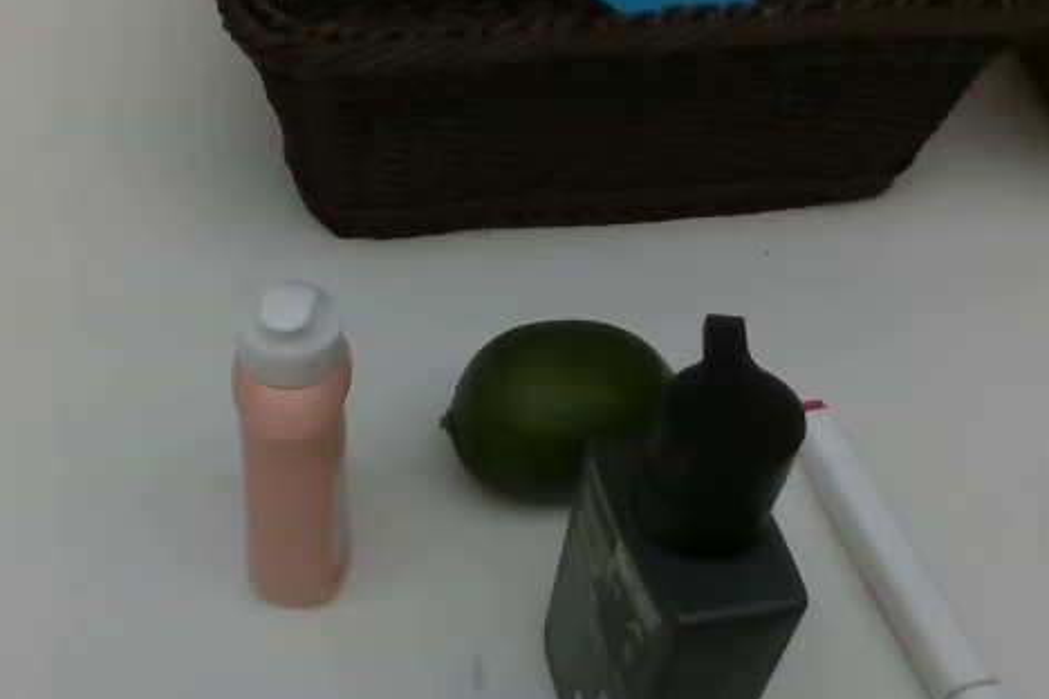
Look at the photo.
How wide is the pink bottle at <290, 366>, for grasping purposes?
a. 4.0 cm b. 2.8 cm

b

Is it the pink bottle at <290, 366> or the green fruit at <550, 388> that's farther from the camera?
a. the green fruit b. the pink bottle

a

